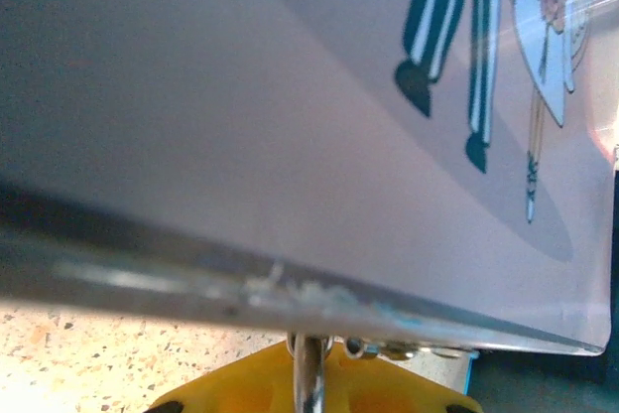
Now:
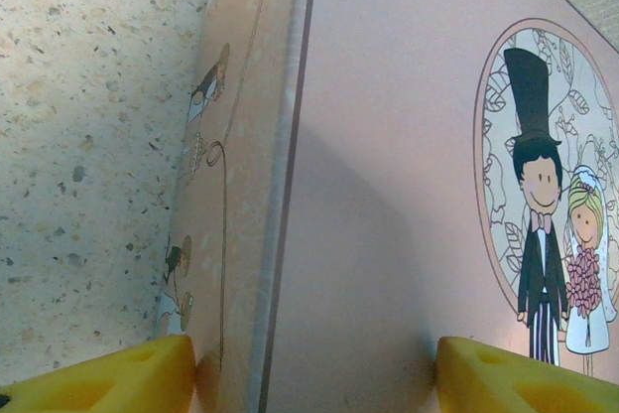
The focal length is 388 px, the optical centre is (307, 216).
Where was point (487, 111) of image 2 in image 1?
out of view
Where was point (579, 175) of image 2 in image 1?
out of view
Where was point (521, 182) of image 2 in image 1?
out of view
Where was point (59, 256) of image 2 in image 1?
out of view
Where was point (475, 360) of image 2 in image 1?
on the gripper
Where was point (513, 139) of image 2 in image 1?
out of view
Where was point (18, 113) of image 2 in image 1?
out of view
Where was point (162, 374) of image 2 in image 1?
on the gripper
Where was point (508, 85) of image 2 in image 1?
out of view
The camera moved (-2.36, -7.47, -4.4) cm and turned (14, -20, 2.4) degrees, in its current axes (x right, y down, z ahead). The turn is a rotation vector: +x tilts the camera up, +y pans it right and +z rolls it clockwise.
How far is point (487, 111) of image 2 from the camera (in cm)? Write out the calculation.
In image 1: out of view, so can't triangulate
Estimated depth ≈ 11.8 cm
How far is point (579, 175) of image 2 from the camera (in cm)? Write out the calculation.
In image 1: out of view, so can't triangulate
Estimated depth ≈ 14.7 cm
